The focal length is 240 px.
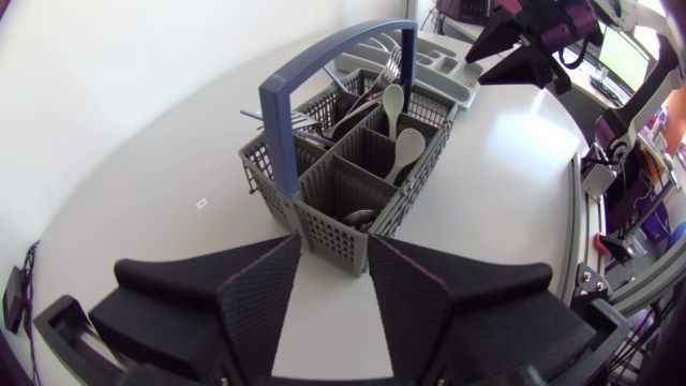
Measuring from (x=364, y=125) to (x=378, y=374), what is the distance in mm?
263

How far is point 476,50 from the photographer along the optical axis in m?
0.247

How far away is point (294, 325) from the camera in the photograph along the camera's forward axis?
0.728 ft

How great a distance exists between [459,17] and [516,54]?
1.206m

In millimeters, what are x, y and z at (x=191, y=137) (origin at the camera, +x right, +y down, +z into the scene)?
(-296, -77, 443)

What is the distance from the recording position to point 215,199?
33.6 centimetres

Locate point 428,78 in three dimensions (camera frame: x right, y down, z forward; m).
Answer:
(0.218, -0.220, 0.496)

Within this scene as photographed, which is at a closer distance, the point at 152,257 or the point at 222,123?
the point at 152,257

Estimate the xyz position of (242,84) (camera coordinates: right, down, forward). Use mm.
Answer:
(-236, -237, 574)

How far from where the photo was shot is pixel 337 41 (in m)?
0.152

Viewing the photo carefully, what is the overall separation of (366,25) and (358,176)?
0.134m

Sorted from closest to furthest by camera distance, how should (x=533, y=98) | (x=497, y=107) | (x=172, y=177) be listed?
1. (x=172, y=177)
2. (x=497, y=107)
3. (x=533, y=98)

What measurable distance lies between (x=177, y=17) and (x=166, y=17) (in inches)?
1.21

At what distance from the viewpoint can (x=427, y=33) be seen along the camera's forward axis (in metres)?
0.817

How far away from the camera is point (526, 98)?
50.3cm

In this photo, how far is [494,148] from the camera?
37.6 centimetres

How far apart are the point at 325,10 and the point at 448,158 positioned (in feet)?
2.541

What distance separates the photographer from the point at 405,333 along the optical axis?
6.2 cm

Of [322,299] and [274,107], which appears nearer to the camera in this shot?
[274,107]

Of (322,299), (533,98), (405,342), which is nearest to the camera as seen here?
(405,342)

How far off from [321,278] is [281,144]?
174 millimetres

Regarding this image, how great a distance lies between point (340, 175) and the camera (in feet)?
0.771

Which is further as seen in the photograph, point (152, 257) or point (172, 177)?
point (172, 177)
